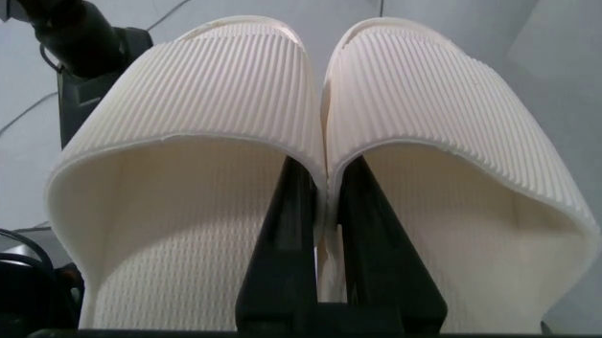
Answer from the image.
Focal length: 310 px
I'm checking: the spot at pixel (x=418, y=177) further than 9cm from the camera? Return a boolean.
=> true
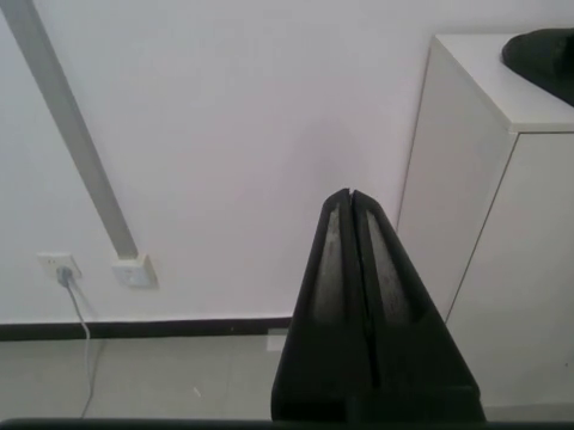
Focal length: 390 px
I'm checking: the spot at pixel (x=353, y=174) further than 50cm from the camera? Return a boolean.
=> true
